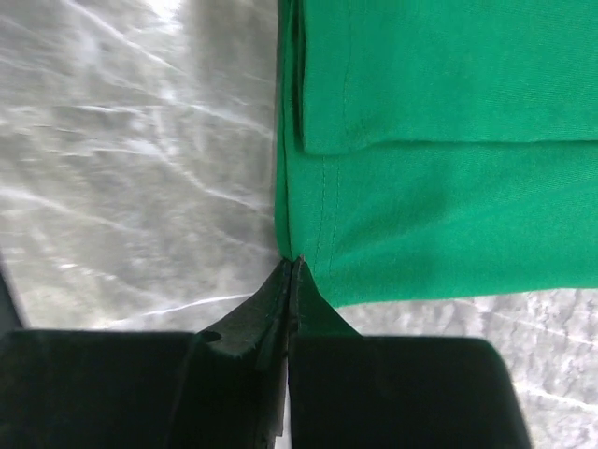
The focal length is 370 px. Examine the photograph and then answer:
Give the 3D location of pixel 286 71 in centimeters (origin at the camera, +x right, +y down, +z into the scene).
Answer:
(-0.7, -5.0, 12.2)

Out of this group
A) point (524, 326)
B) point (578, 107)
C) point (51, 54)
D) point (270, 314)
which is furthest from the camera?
point (524, 326)

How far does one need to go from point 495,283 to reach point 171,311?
0.488 feet

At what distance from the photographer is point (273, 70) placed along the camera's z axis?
4.83 inches

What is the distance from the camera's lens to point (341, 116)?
0.131 meters

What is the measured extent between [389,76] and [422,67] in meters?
0.012

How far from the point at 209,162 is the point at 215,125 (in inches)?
0.53

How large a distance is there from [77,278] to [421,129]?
0.150 m

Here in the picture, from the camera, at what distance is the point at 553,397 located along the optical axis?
215mm

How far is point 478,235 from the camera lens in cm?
16.0

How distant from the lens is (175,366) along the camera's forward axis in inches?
1.26

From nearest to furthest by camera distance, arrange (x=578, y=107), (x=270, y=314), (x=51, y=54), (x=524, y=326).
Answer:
(x=270, y=314) → (x=51, y=54) → (x=578, y=107) → (x=524, y=326)

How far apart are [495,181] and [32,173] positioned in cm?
17.6

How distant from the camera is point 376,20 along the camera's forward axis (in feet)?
0.384

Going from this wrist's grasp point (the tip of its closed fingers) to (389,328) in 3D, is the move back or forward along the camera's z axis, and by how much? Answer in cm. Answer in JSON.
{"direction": "forward", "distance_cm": 2.8}

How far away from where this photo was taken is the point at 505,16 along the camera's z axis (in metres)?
0.120

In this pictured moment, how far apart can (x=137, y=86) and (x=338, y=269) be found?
0.334 ft

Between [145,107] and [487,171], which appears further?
[487,171]

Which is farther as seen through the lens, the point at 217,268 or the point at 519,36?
the point at 217,268

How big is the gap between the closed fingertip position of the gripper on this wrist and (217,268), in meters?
0.032

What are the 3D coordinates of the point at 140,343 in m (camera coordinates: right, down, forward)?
(-0.015, 0.011, 0.033)

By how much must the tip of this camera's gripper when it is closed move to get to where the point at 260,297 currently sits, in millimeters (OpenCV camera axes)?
(-8, 2, -47)

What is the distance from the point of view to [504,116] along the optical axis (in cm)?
13.9

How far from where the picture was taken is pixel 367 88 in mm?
127

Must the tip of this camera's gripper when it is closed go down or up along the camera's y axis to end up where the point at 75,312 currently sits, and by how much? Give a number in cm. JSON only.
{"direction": "down", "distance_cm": 2.0}

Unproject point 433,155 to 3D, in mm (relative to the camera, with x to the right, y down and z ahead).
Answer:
(50, -26, 144)
